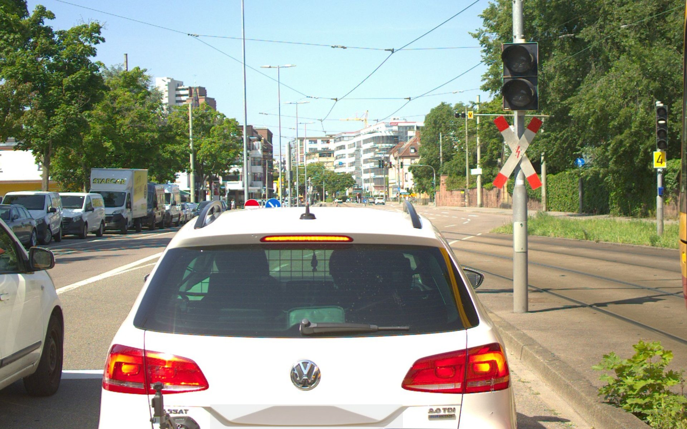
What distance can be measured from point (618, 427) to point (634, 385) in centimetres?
40

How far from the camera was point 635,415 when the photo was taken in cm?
757

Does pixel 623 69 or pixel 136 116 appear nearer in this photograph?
pixel 623 69

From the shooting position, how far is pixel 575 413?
27.8ft

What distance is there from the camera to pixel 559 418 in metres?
8.35

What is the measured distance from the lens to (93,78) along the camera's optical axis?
55.1 meters

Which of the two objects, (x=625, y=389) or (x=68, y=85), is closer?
(x=625, y=389)

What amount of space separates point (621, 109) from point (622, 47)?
4306mm

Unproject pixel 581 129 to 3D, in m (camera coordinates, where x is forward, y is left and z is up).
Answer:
(59.51, -11.66, 3.88)

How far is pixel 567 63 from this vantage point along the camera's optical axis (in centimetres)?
5860

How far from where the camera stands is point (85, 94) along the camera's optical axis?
2214 inches

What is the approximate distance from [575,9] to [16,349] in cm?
5007

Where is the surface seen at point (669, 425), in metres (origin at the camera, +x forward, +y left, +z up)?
(6.93, -1.86, -1.21)

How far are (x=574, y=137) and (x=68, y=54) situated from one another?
24.4 meters

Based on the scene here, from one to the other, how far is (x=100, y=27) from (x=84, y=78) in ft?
8.12

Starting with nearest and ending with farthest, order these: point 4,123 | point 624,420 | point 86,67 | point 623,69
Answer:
point 624,420
point 4,123
point 623,69
point 86,67

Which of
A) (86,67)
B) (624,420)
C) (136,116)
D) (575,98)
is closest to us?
(624,420)

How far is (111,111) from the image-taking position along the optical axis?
63.3m

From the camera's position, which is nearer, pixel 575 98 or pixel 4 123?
pixel 4 123

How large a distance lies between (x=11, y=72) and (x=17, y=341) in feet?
134

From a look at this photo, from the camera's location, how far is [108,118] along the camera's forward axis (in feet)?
208

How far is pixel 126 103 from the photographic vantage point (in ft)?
215

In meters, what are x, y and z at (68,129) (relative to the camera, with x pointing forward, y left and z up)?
(53.45, 11.89, 3.51)
